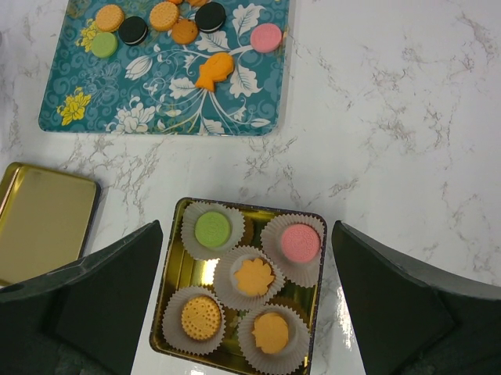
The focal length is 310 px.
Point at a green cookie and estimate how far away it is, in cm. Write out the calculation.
Pixel: (213, 226)
Edge pixels: (195, 230), (230, 230)
Size in pixels = 230 - 195 = 35 px
Actual size: about 4.5 cm
Depth = focal length * actual size / size in pixels = 310 * 4.5 / 35 = 39.9 cm
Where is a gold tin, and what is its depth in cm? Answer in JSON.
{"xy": [48, 205], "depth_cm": 45.1}
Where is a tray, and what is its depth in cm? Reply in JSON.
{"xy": [139, 90], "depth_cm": 45.6}
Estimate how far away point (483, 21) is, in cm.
37.4
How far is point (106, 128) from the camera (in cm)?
45.6
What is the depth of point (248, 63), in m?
0.426
